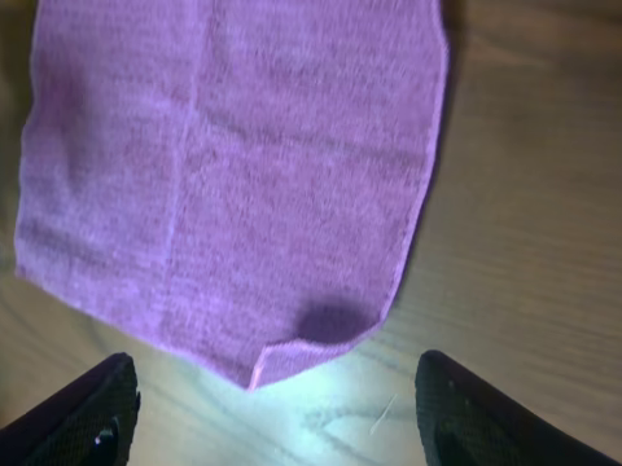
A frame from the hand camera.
Approach-axis distance from fingertips to the violet cloth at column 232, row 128, please. (Unit: millimetres) Answer: 187 millimetres.
How far laterally do the gripper fingers have to travel to be aligned with the violet cloth, in millimetres? Answer: Just about 25 millimetres left.
